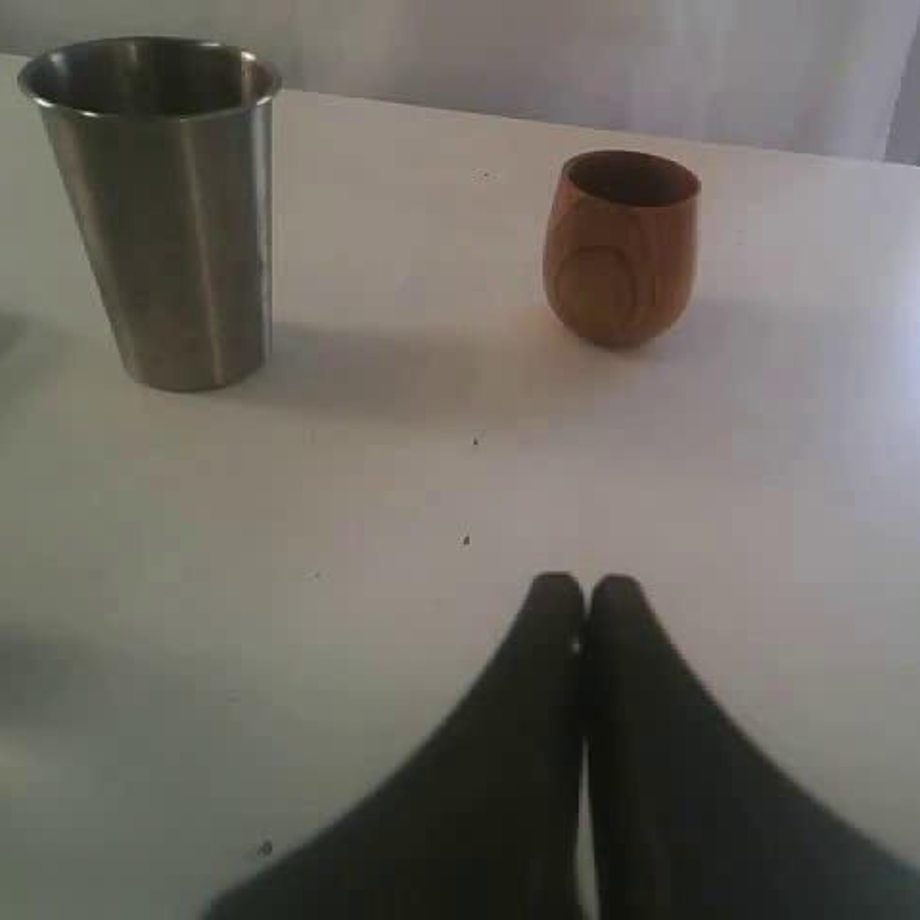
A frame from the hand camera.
Q1. I'm trying to tell which is farther from the camera, the wooden cup at 621,248 or the steel tumbler at 158,211.
A1. wooden cup

Q2. Planning a pinch grasp on the wooden cup at 621,248: how wide is it? Report lengths in cm. Round it.
A2. 7

Q3. distance the wooden cup at 621,248 and the steel tumbler at 158,211
Report lengths in cm. Round it.
A3. 19

